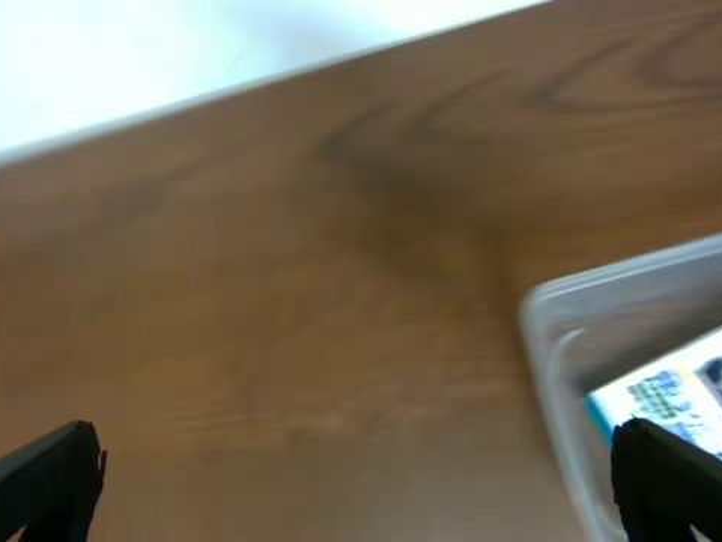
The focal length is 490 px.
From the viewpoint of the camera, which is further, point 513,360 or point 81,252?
point 81,252

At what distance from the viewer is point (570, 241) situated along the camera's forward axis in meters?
0.388

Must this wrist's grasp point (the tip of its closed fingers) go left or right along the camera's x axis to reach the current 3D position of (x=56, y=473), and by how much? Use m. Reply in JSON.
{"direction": "left", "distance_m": 0.048}

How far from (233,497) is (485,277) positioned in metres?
0.266

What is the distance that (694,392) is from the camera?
302 millimetres

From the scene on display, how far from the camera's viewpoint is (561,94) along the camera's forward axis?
1.408ft

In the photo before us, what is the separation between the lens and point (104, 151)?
1.732 feet

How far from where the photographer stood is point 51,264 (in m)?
0.497

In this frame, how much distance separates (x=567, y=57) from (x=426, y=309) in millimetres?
266

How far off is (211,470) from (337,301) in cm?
17.0

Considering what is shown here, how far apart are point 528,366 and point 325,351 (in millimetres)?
161

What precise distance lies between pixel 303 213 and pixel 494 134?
18.5cm

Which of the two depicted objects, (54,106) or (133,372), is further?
(54,106)

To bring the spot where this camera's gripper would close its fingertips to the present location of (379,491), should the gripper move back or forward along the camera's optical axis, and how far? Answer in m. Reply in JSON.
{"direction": "forward", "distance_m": 0.268}

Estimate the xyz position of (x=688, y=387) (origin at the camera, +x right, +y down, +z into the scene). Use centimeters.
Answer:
(20.9, 7.4, 30.4)

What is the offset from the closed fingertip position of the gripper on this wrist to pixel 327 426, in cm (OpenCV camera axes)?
(-2.8, 8.9, 29.2)

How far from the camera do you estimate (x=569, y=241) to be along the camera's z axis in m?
0.388

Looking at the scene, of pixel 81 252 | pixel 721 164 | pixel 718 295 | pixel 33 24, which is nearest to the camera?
pixel 718 295

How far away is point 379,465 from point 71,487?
12.48 inches

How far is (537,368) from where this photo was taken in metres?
0.365

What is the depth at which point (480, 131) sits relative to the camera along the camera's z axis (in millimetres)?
436

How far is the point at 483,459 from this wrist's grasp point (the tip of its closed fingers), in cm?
29.3

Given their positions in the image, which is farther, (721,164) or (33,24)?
(33,24)

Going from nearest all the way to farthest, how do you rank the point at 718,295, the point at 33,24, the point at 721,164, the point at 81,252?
the point at 718,295
the point at 721,164
the point at 33,24
the point at 81,252

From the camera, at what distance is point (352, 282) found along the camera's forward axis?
419mm

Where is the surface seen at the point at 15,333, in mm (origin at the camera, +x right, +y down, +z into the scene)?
(-338, 61, 480)

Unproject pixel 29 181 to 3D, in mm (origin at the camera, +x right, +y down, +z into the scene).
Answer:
(-364, -98, 539)
